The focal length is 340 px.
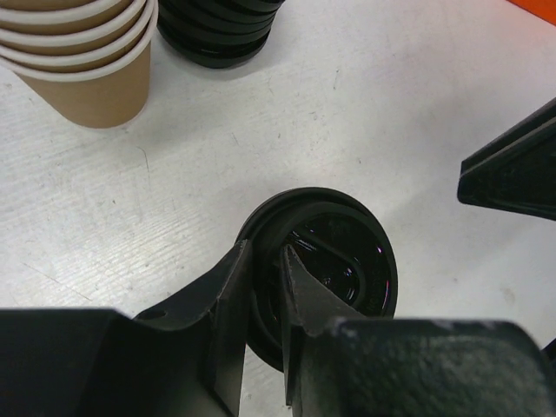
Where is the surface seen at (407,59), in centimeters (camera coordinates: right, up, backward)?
(12.4, 14.5, -32.2)

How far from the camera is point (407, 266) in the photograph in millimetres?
283

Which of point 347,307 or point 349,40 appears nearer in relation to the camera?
point 347,307

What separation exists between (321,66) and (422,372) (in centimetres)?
30.3

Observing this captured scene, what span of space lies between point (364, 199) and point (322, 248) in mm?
138

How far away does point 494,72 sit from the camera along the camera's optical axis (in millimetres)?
347

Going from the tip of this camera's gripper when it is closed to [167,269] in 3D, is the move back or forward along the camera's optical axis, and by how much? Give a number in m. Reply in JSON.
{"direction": "forward", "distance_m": 0.087}

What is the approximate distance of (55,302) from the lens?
21.7 cm

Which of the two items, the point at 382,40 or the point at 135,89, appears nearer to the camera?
the point at 135,89

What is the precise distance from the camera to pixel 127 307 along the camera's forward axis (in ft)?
0.74

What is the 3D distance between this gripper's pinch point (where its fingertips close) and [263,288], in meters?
0.02

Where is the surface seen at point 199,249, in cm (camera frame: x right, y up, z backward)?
(-5.5, -2.7, -24.5)

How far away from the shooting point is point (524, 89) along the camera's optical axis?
0.35 m

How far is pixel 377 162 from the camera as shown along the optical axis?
11.55 inches

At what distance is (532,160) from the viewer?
0.13 m

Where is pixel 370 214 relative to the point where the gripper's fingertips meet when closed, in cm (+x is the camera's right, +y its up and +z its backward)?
(5.3, 1.6, -2.5)

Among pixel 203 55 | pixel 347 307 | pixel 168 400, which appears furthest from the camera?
pixel 203 55

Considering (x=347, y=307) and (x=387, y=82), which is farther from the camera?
(x=387, y=82)

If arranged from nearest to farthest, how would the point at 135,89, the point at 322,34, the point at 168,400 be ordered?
the point at 168,400 < the point at 135,89 < the point at 322,34

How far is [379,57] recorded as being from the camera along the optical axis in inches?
12.37

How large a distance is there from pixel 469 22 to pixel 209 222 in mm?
338

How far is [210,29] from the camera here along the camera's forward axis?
0.22m

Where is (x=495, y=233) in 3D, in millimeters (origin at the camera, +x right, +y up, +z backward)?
(202, -19, -311)

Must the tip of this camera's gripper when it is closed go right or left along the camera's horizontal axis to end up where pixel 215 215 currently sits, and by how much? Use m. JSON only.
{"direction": "left", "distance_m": 0.040}

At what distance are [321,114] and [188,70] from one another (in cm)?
11.2

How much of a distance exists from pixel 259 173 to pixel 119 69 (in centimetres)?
12.4

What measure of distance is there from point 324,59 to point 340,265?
209mm
